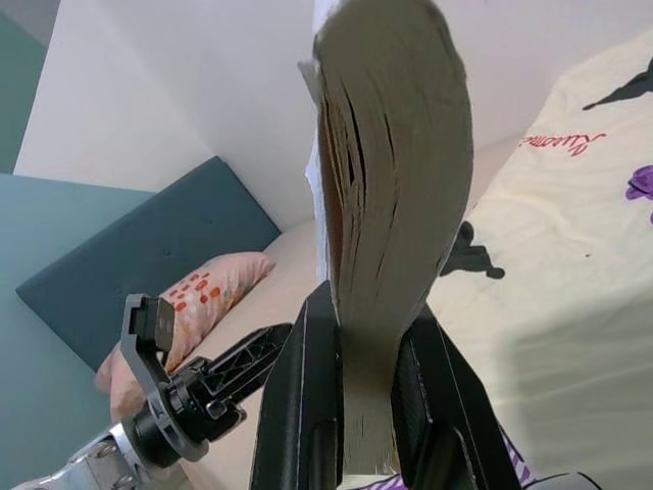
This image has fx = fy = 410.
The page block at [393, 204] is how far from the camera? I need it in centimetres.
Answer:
6.2 centimetres
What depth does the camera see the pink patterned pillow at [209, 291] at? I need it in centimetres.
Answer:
130.2 centimetres
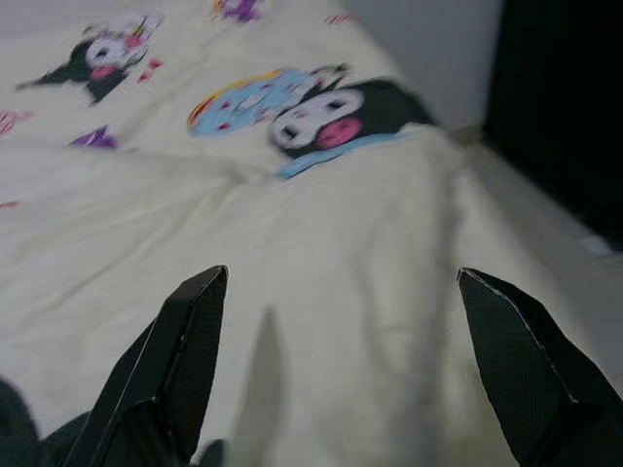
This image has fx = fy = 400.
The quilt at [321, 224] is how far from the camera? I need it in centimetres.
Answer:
16.2 centimetres
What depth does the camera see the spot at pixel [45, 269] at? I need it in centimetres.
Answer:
20.2 centimetres
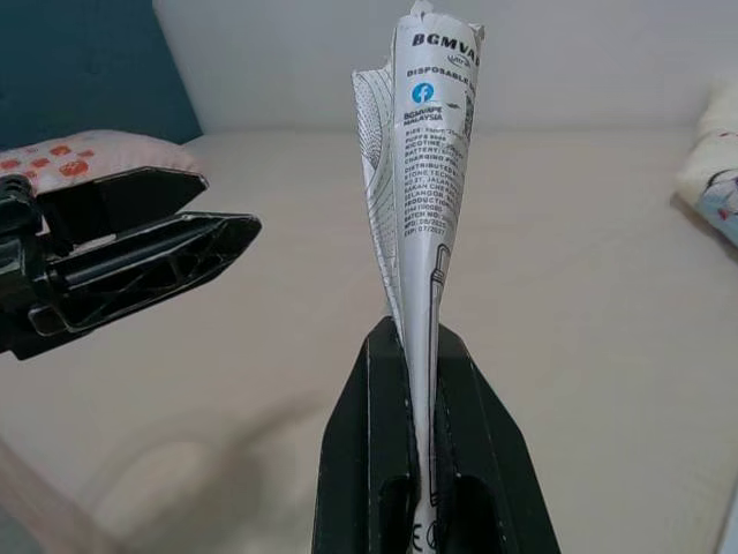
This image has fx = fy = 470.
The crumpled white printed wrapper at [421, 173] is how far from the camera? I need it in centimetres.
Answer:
10.1 centimetres
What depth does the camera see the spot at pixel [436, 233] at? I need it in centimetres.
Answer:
9.3 centimetres
